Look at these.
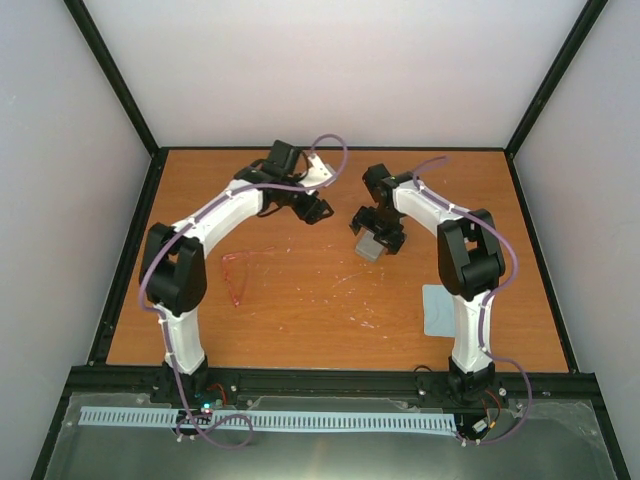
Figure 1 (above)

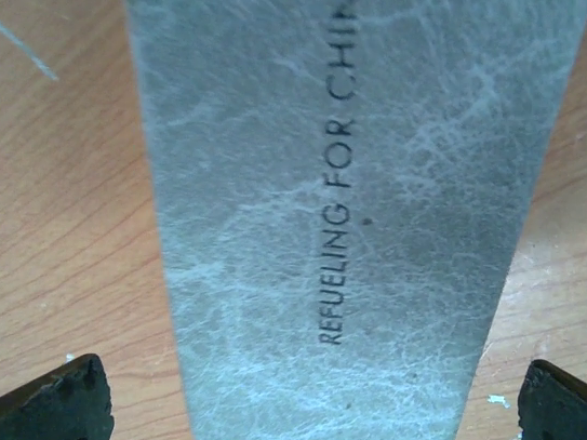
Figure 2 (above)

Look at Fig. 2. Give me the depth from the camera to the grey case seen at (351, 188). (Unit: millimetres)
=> 69 mm
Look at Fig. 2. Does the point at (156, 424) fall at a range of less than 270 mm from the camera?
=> yes
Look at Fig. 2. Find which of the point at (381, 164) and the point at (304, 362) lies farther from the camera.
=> the point at (304, 362)
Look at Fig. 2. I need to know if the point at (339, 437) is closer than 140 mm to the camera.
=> yes
